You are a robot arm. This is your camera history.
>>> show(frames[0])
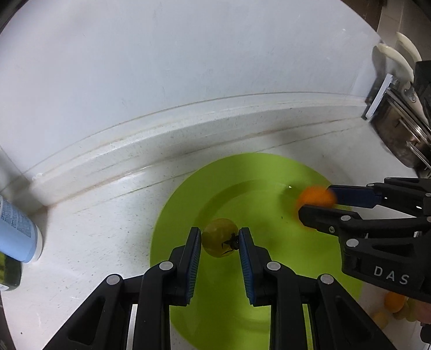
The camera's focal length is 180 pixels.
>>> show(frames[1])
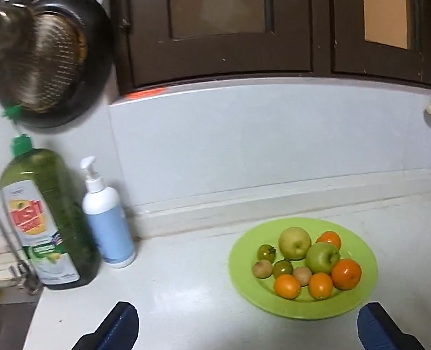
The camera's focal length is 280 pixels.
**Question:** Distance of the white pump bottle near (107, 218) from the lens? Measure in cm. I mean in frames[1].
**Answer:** 39.5 centimeters

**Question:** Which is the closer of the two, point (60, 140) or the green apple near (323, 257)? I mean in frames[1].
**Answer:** the green apple near (323, 257)

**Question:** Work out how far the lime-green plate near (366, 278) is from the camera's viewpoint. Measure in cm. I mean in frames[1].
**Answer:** 32.8 centimeters

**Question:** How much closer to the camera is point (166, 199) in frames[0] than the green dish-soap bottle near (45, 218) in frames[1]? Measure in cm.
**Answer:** 15.4 centimeters

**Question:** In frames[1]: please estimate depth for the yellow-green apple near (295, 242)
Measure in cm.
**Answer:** 38.4 centimeters

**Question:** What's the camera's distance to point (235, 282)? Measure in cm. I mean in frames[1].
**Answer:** 35.1 centimeters

